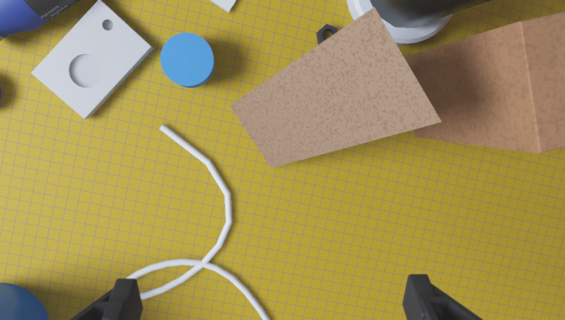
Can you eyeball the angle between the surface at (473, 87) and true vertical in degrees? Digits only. 0
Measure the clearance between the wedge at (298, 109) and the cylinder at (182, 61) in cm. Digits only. 2.6
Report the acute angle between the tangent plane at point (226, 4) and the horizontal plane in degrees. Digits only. 0
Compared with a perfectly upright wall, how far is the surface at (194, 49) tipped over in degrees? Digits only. 90
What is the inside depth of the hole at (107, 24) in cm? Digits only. 0.5
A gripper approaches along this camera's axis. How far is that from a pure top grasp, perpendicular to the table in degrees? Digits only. 9
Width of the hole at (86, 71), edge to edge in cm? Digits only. 2.6
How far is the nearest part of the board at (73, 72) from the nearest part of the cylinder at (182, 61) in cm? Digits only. 1.1
